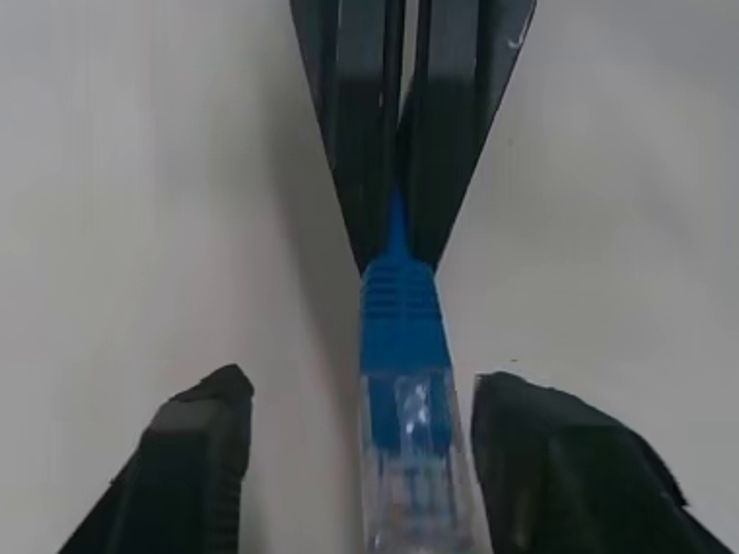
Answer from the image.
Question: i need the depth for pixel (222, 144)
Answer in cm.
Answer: 20.0

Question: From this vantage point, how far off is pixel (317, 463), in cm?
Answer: 14.2

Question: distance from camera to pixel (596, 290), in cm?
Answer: 15.8

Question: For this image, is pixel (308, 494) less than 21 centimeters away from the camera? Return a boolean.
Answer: true

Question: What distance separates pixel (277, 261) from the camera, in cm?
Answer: 17.4

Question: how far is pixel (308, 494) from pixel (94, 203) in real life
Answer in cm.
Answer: 10.1

